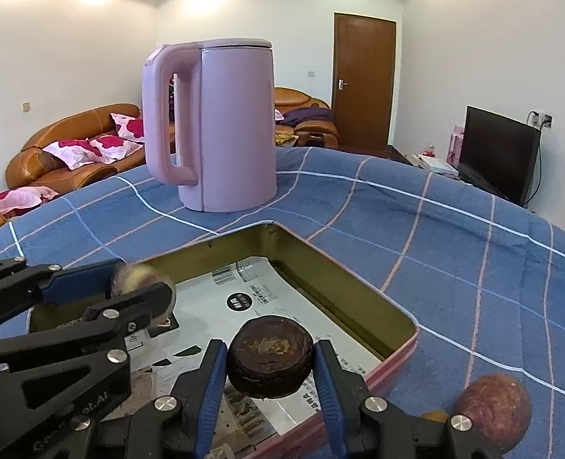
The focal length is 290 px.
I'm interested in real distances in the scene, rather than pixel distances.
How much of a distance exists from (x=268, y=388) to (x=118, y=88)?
3.971 metres

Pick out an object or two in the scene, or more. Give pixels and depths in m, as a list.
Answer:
- dark TV [498,154]: 1.308 m
- brown sofa [62,178]: 1.519 m
- dark brown round fruit [270,357]: 0.104 m
- open tin [360,297]: 0.173 m
- reddish-brown fruit [496,409]: 0.094 m

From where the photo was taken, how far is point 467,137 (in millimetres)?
1636

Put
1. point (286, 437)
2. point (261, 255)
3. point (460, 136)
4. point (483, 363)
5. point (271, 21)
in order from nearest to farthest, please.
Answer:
point (286, 437) → point (483, 363) → point (261, 255) → point (460, 136) → point (271, 21)

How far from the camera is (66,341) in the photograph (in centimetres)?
7.4

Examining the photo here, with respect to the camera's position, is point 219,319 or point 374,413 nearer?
point 374,413

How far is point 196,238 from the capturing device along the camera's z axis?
0.293 meters

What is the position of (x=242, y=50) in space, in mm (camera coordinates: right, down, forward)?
(-40, -199, 277)

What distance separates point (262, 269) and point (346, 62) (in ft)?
13.731

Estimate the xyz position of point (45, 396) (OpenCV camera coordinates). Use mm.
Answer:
(-71, 46, 54)

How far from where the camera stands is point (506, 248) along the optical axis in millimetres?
254

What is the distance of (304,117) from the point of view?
327.9cm

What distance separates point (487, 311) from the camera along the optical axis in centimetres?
20.6

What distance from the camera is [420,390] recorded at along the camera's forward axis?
0.482 feet

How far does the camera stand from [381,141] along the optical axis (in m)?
4.037

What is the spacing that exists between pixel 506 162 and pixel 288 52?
3.294m

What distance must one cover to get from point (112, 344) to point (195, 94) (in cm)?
27.7
